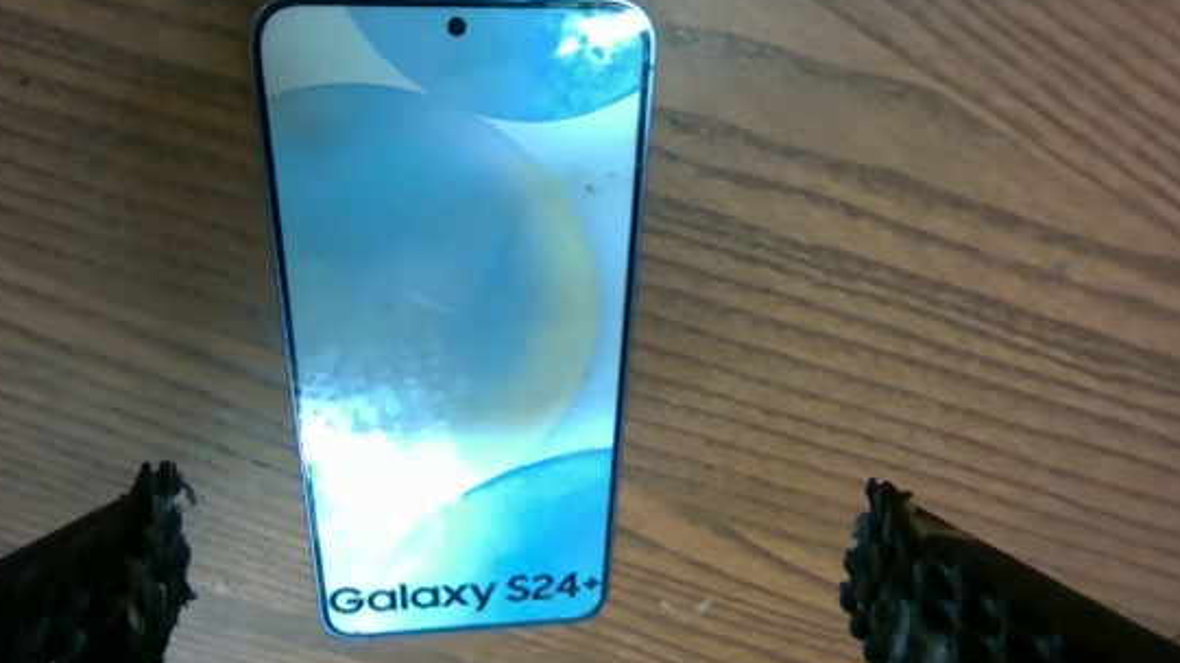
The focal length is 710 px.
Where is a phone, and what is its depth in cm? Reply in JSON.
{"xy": [454, 105], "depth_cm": 13.6}
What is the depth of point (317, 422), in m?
0.160
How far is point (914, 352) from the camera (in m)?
0.183
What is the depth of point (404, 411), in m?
0.161
